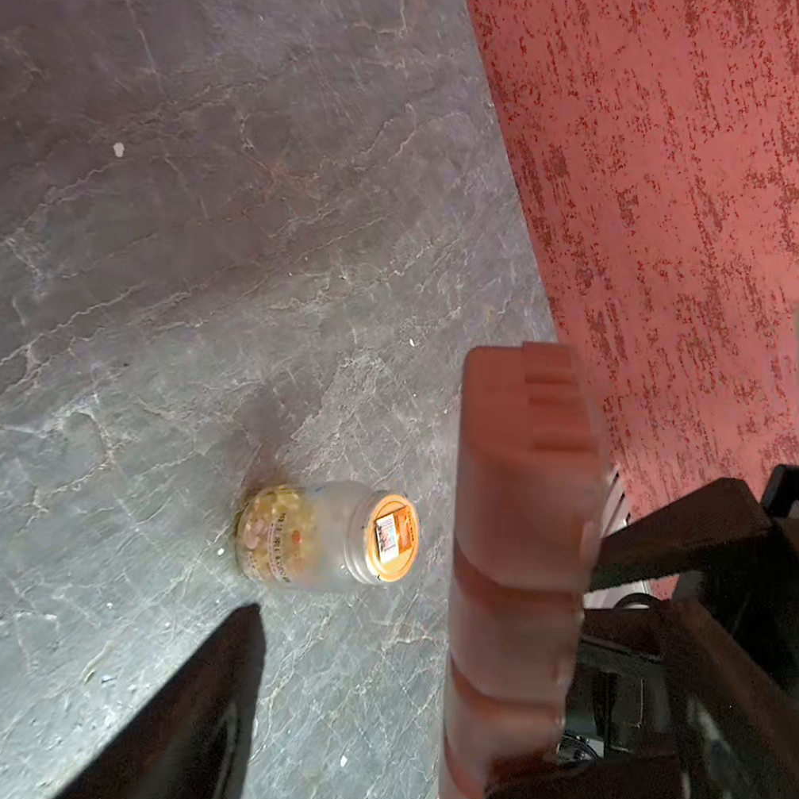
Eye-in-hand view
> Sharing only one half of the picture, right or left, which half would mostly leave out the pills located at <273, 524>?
Right
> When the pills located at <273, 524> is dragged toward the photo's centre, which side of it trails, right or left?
Left
